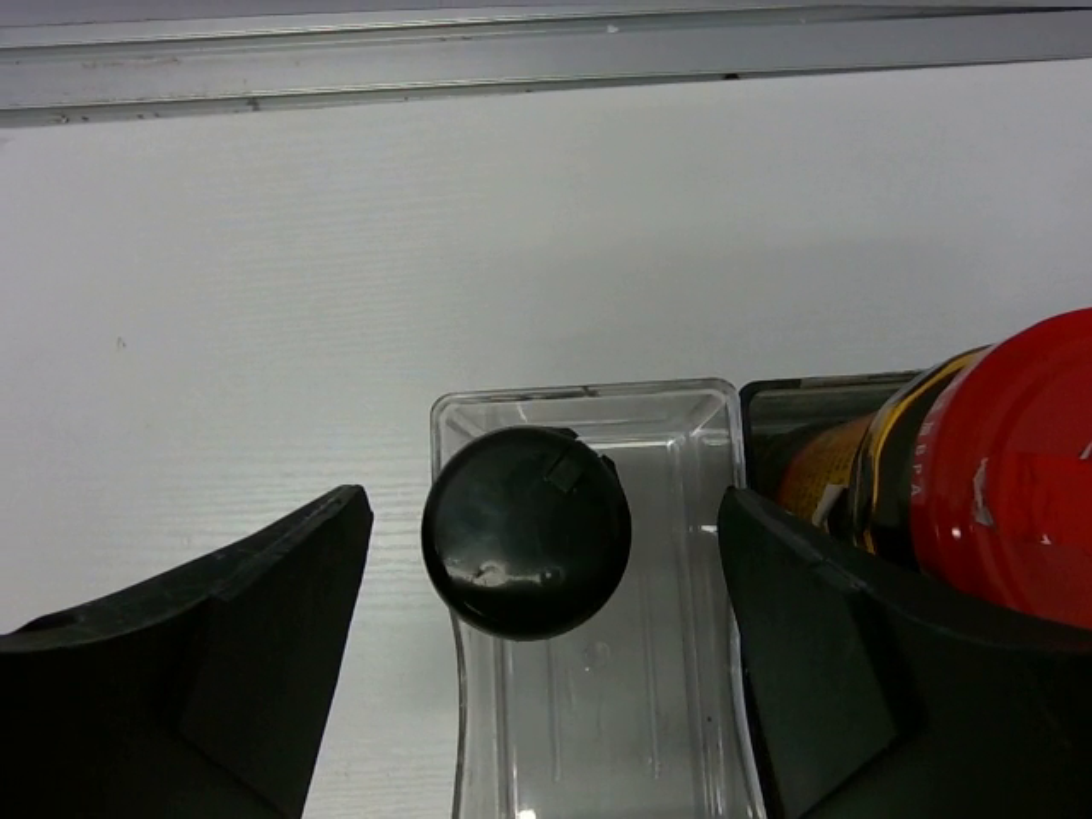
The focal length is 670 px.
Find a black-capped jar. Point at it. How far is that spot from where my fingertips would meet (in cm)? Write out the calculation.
Where the fingertips would meet: pixel (540, 501), depth ≈ 14.9 cm
Black-capped jar: pixel (526, 531), depth ≈ 12.7 cm
Ahead = object depth − fingertip depth = 12.7 − 14.9 = -2.2 cm
Right of the fingertips ≈ -0.3 cm
Down from the fingertips ≈ 0.3 cm
Total distance = √(ahead² + right² + down²) = √((-2.2)² + (-0.3)² + 0.3²) = 2.2 cm
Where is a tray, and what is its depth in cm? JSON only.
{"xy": [580, 396], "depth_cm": 17.8}
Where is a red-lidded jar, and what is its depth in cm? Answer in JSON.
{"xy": [1007, 470], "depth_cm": 9.7}
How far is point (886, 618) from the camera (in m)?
0.076
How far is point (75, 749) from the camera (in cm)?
6.1
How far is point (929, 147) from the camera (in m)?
0.253
